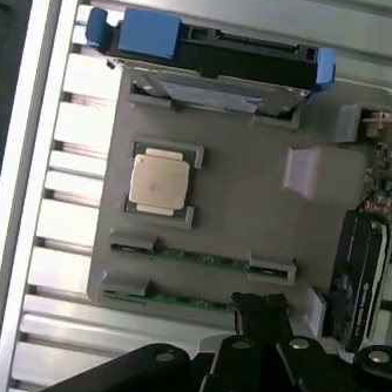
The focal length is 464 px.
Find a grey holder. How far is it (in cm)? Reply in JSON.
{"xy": [242, 196], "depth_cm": 37.0}
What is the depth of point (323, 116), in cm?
37.1
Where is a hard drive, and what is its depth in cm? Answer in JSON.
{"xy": [218, 62], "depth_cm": 22.1}
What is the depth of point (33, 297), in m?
0.377
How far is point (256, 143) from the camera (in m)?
0.370
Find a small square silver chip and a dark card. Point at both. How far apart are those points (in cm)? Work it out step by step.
Small square silver chip: at (159, 182), depth ≈ 35.4 cm
Dark card: at (358, 262), depth ≈ 31.1 cm
Offset across the image ≈ 15.1 cm
Depth offset = 35.4 − 31.1 = 4.3 cm
Distance = √(offset across the image² + depth offset²) = √(15.1² + 4.3²) = 15.7 cm
